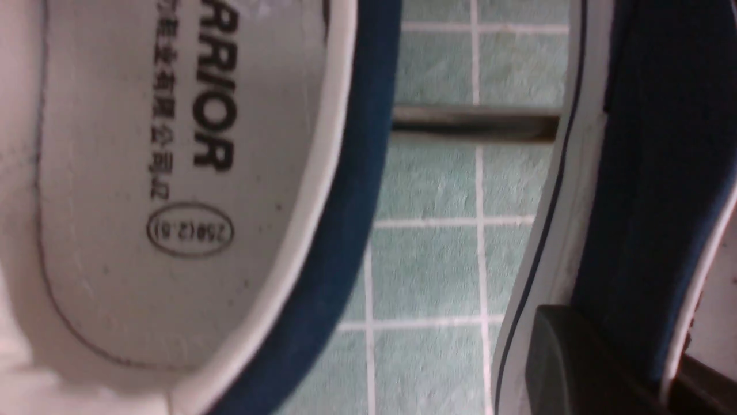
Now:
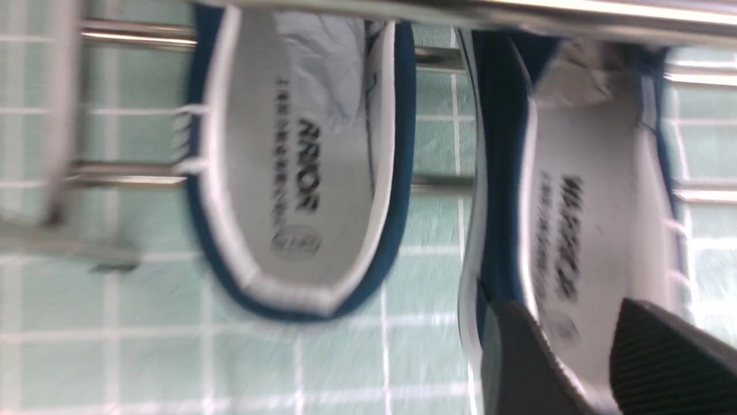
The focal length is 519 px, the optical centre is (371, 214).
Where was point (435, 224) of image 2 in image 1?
[442, 186]
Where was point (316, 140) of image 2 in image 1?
[232, 37]
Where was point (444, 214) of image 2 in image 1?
[456, 170]
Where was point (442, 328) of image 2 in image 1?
[450, 334]
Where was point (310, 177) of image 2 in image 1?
[218, 108]
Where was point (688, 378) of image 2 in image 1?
on the gripper
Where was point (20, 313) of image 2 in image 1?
out of view
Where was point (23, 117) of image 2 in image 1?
out of view
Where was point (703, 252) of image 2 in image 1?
out of view
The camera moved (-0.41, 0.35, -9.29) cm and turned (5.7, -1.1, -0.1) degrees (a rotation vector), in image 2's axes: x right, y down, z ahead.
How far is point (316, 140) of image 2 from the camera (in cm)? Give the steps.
Match in image 1: (232, 37)
Lens distortion: small
Corrected for the turn = (232, 37) rotated by (-5.7, 1.1, 0.1) degrees = (247, 93)
Parallax in x = 247 − 316 = -69 px
Pixels from centre = 247 − 371 = -124 px
Depth = (focal length × move right − pixels from centre × move ahead) / parallax = (519 × (-0.41) − (-124) × (-9.29)) / (-69) = (-212.79 − 1151.96) / (-69) = -1364.75 / (-69) = 19.8 cm
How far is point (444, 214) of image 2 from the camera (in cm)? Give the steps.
Match in image 1: (456, 170)
Lens distortion: small
Corrected for the turn = (456, 170) rotated by (-5.7, 1.1, 0.1) degrees = (466, 222)
Parallax in x = 466 − 444 = 22 px
Pixels from centre = 466 − 371 = 95 px
Depth = (focal length × move right − pixels from centre × move ahead) / parallax = (519 × (-0.41) − 95 × (-9.29)) / 22 = (-212.79 − (-882.55)) / 22 = 669.76 / 22 = 30.4 cm
